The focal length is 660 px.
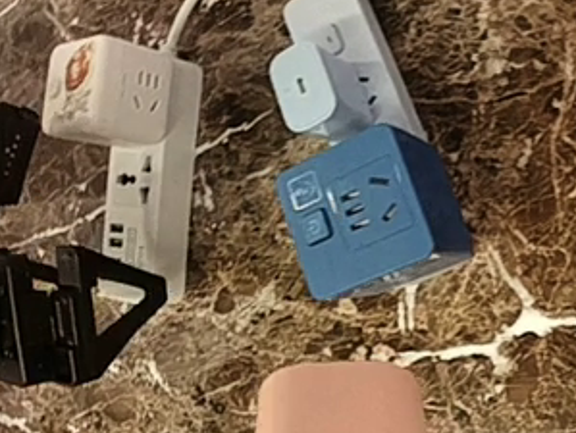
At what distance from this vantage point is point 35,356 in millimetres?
301

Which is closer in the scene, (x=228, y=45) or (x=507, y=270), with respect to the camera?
(x=507, y=270)

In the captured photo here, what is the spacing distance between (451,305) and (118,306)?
24.0 cm

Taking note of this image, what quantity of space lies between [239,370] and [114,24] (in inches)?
10.84

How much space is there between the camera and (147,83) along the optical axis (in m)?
0.377

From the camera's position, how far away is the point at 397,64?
35.5 cm

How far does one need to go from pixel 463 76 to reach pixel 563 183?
78mm

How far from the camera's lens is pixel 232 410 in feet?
1.314

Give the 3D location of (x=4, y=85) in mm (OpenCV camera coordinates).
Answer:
(-257, -120, 557)

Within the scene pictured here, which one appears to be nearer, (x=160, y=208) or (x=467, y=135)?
(x=467, y=135)

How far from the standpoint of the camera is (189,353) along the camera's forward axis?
42.1cm

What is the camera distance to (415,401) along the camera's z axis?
0.317 feet

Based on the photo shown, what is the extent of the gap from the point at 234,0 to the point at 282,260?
17.4 centimetres

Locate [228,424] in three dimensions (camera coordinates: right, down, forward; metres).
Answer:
(-0.039, 0.130, 0.402)

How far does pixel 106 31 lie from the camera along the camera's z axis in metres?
0.485

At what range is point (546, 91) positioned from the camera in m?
0.311

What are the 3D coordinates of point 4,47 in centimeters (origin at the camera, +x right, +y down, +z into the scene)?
(-26.3, -15.8, 56.3)

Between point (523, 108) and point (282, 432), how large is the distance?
0.881 feet

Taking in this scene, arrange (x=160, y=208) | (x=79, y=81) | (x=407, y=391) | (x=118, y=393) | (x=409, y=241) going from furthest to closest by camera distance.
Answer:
1. (x=118, y=393)
2. (x=160, y=208)
3. (x=79, y=81)
4. (x=409, y=241)
5. (x=407, y=391)

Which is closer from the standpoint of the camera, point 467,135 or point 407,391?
point 407,391

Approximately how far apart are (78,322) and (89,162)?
207 millimetres

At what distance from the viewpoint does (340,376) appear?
100mm

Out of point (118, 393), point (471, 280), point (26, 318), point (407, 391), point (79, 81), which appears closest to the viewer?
point (407, 391)
